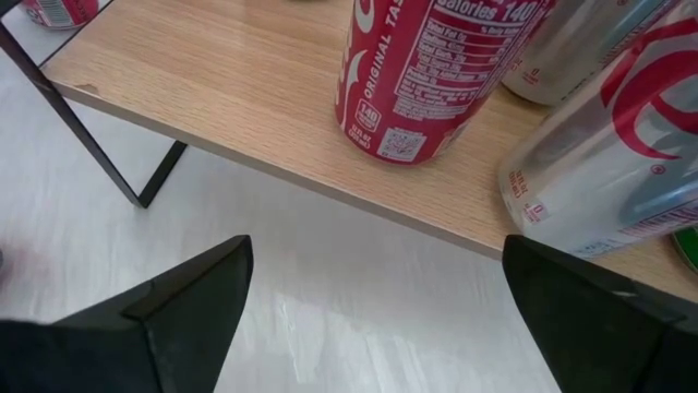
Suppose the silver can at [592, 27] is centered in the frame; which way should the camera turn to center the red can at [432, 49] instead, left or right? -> left
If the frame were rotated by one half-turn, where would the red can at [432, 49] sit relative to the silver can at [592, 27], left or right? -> right
